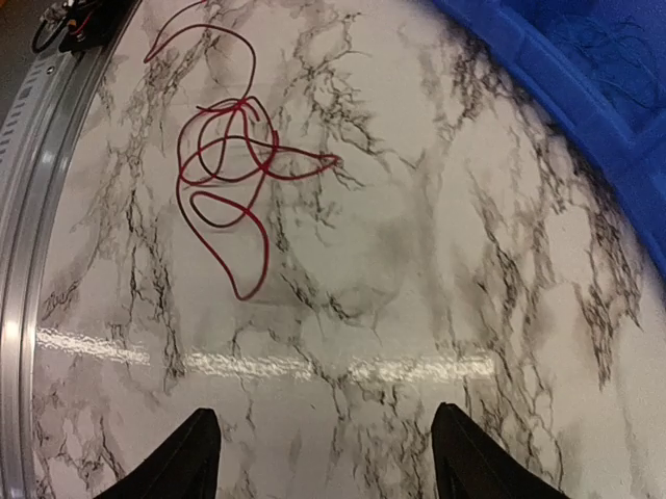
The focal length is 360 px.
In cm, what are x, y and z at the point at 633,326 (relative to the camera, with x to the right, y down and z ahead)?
(21.5, 5.6, 18.1)

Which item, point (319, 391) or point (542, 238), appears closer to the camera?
point (319, 391)

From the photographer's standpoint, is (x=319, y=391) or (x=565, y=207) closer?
(x=319, y=391)

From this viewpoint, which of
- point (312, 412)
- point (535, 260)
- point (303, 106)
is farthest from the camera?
point (303, 106)

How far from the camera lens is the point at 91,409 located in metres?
0.176

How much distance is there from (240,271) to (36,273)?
0.162 metres

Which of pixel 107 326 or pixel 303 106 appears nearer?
pixel 107 326

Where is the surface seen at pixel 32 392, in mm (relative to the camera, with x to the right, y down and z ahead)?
(-202, 101, 177)

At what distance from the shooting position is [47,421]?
0.563 ft

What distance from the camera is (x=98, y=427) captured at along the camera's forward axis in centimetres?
17.2

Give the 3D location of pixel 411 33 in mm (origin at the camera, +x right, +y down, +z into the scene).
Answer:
(71, -175, 253)

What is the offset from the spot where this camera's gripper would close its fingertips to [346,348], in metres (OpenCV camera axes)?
(0.010, 0.002, 0.092)

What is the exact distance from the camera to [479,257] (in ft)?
0.651

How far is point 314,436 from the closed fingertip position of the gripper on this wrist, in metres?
0.093

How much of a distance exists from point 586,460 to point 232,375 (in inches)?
9.00

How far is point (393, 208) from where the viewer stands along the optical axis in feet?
0.682

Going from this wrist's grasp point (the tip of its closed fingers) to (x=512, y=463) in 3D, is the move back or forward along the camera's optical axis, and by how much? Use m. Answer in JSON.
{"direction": "back", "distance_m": 0.033}

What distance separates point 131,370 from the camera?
18.3 cm

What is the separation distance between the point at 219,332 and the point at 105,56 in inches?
11.02

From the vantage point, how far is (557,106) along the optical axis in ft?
0.654

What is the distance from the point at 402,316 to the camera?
0.190 meters

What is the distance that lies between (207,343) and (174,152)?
0.422ft

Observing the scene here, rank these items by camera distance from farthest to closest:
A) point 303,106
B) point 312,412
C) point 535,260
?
point 303,106 → point 535,260 → point 312,412

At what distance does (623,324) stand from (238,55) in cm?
34.6

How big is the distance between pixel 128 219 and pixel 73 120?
0.420 ft

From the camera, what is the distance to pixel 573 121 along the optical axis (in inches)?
7.57

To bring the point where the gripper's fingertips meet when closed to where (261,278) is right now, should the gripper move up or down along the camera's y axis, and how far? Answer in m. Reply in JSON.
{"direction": "up", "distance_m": 0.035}
